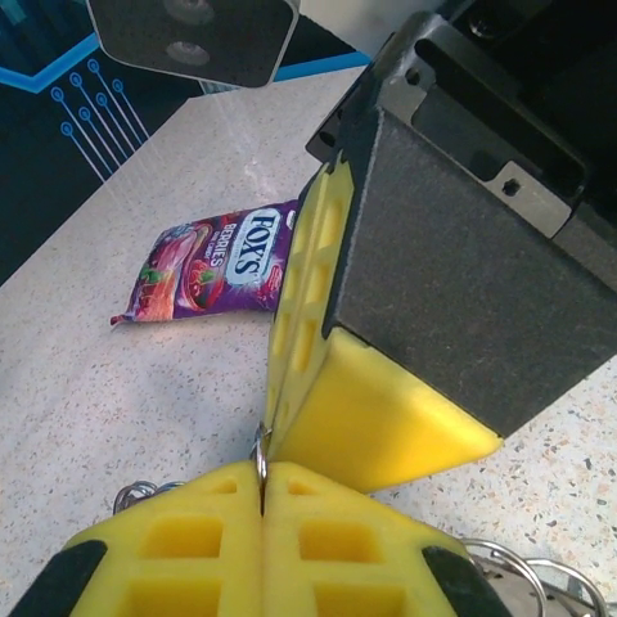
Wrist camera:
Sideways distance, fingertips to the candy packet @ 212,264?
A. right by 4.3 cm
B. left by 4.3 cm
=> B.
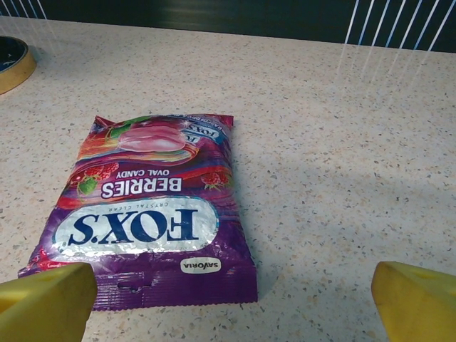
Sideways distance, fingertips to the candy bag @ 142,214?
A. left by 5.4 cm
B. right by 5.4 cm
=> A.
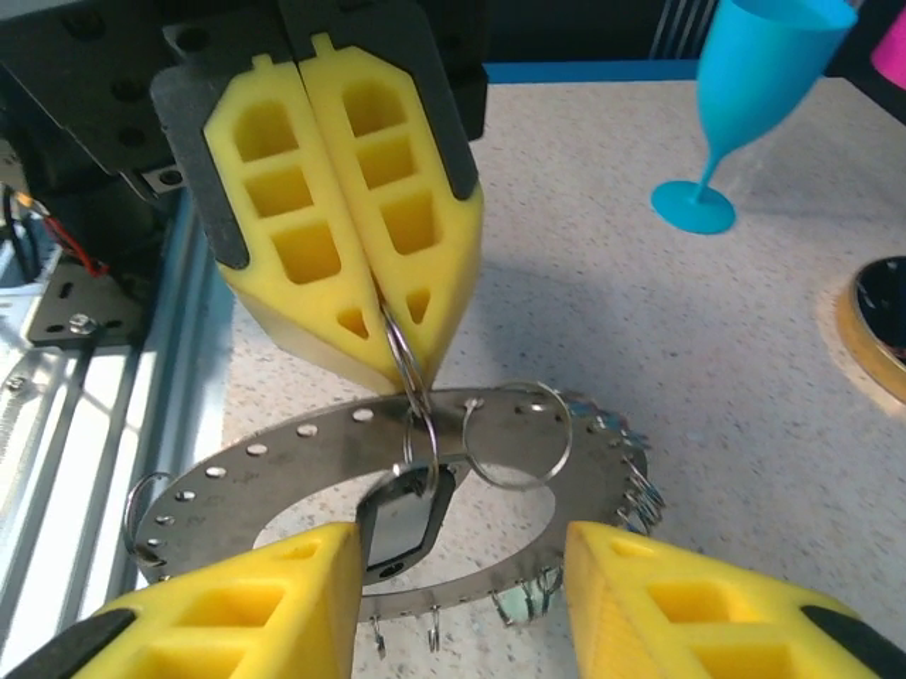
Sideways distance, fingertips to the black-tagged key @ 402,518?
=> left by 1.4 cm
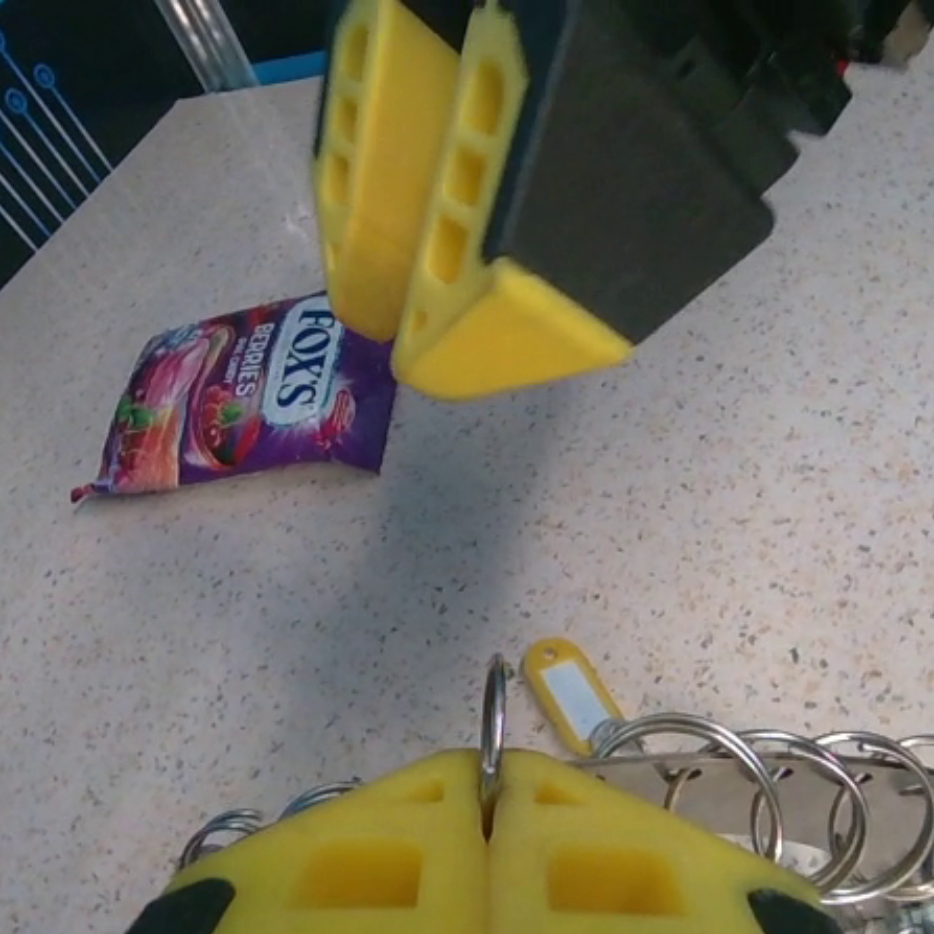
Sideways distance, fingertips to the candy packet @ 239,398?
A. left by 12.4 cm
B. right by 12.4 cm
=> A.
